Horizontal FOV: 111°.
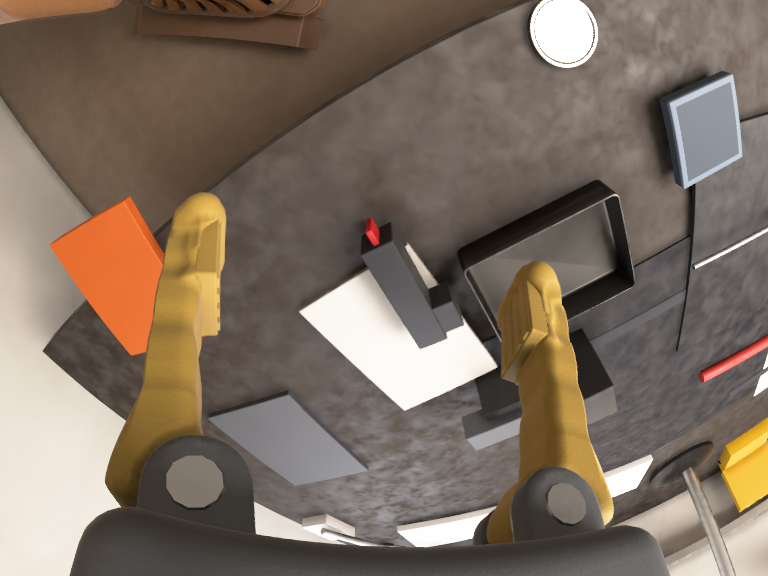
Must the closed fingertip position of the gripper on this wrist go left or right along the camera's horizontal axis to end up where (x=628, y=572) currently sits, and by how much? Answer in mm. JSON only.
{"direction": "right", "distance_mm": 39}

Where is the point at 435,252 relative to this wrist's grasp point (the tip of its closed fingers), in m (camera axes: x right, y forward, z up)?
(0.077, 0.424, 0.041)

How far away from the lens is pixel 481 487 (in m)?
1.027

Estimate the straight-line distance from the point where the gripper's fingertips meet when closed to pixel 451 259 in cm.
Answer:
44.5

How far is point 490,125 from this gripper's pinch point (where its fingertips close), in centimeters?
39.4

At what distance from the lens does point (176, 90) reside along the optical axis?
100.8 centimetres

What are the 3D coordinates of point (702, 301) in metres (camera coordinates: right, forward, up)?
(0.642, 0.620, -0.027)

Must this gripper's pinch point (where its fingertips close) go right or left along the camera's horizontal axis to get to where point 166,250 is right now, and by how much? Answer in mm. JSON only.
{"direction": "left", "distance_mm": 55}

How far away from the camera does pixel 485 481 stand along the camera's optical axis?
1.004 metres

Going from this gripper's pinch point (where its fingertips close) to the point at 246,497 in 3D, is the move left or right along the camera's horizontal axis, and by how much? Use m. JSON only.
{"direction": "left", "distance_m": 0.017}

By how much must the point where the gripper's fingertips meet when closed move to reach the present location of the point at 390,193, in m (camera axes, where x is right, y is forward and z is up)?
(0.012, 0.368, 0.113)

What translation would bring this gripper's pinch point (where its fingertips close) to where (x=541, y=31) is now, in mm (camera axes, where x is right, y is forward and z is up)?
(188, 236, 290)

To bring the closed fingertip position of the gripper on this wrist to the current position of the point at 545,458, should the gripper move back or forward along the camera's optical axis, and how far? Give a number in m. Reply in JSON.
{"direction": "back", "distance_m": 0.059}

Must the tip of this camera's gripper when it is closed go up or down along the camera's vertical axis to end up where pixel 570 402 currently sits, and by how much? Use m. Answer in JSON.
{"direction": "down", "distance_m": 0.038}

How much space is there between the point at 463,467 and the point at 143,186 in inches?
53.27

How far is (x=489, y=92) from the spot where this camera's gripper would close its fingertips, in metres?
0.391

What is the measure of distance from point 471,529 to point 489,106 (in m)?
1.316

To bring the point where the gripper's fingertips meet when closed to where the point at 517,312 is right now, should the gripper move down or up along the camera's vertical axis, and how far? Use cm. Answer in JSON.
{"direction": "down", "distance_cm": 1.8}

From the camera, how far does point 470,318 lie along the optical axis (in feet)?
2.085

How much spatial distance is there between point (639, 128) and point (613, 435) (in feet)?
2.689
